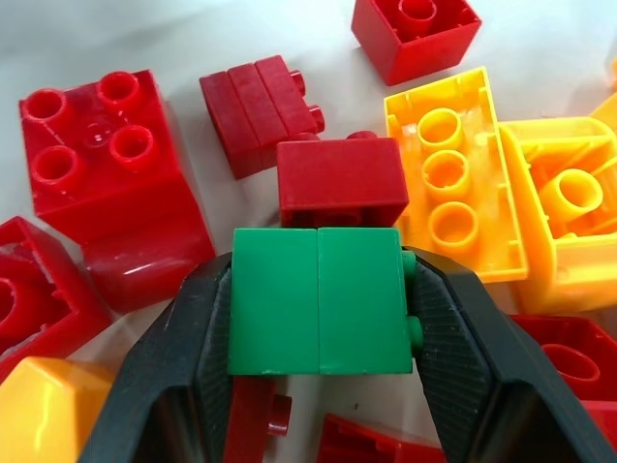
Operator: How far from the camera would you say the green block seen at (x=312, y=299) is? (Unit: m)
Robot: 0.082 metres
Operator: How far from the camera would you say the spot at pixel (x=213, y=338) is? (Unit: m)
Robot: 0.065 metres
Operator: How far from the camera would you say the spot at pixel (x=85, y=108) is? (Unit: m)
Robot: 0.093 metres
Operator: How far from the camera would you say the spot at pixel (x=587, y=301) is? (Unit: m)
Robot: 0.102 metres
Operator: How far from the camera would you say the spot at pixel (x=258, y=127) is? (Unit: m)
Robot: 0.114 metres
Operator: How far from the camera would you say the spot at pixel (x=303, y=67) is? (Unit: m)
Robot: 0.144 metres
